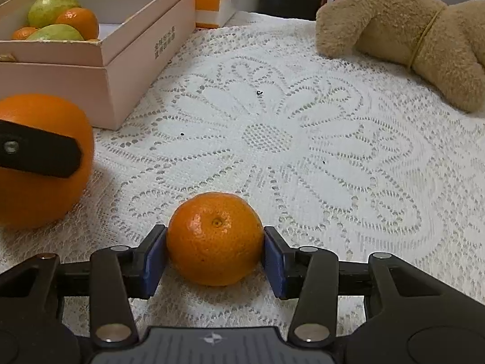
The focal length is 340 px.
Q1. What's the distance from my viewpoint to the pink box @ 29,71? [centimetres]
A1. 20.9 centimetres

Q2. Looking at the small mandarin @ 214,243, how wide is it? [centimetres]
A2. 3.7 centimetres

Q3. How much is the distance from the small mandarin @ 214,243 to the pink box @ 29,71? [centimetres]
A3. 18.4 centimetres

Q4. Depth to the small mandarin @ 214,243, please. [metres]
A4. 0.117 metres

